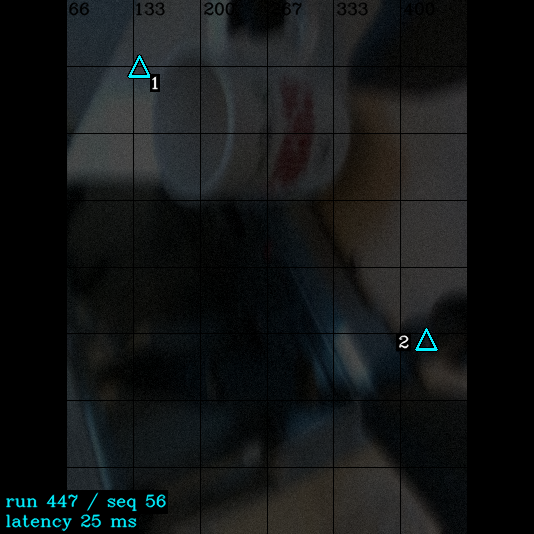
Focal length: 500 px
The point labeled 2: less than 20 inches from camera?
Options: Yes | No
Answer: Yes
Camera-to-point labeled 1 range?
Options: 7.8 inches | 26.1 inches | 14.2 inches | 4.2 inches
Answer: 26.1 inches
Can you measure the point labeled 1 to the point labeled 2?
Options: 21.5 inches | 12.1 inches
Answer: 21.5 inches
